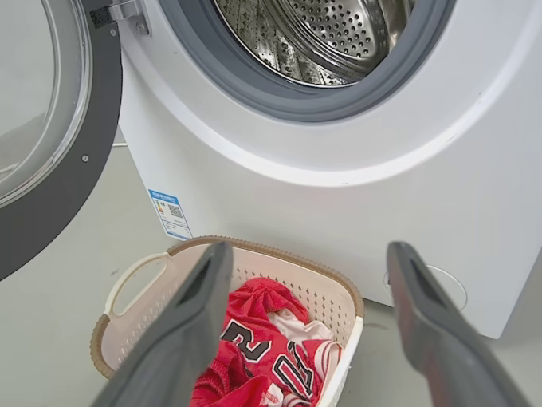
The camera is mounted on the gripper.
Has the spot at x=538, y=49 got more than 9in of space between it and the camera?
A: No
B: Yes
B
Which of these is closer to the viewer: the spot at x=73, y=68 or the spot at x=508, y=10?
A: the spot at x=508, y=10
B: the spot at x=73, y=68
A
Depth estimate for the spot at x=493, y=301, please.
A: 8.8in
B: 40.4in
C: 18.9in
C
